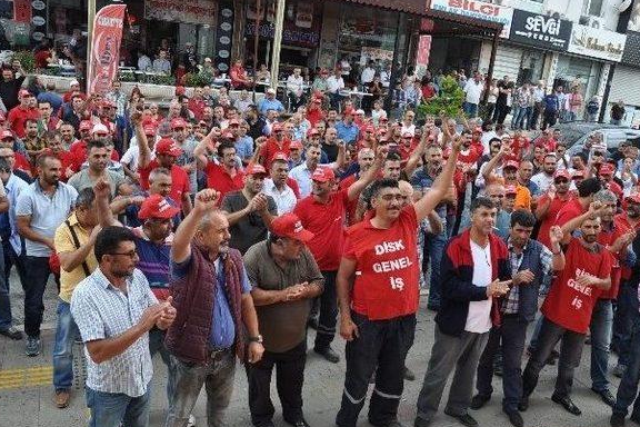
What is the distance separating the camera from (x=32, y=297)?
5111mm

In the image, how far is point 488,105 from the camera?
66.7ft

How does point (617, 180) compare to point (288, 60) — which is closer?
point (617, 180)

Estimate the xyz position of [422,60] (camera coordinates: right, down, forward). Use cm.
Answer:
(411, -611, 2315)

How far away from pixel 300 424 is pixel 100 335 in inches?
78.7

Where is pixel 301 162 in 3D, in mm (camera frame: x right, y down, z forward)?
(-248, -686, 7876)

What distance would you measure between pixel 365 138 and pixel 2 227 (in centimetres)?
494

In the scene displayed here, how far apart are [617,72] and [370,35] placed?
1405 centimetres

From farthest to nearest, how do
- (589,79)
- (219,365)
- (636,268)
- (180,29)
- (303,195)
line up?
(589,79) > (180,29) > (303,195) > (636,268) > (219,365)

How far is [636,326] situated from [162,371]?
15.1 feet

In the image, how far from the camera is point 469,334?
14.7 ft

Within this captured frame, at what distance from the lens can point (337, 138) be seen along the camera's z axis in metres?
9.38

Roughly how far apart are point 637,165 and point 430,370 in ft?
27.4

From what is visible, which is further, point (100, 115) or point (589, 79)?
point (589, 79)

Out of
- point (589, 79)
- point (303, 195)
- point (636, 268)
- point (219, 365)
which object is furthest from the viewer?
point (589, 79)

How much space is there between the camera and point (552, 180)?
7939 millimetres

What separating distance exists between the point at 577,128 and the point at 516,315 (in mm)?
11453

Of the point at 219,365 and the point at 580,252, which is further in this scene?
the point at 580,252

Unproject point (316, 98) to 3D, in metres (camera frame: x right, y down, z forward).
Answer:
(-0.09, -2.57, 12.98)

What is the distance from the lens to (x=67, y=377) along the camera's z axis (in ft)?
14.9

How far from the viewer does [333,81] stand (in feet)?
59.8

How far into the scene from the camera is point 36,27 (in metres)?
17.6

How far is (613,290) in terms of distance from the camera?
17.7ft
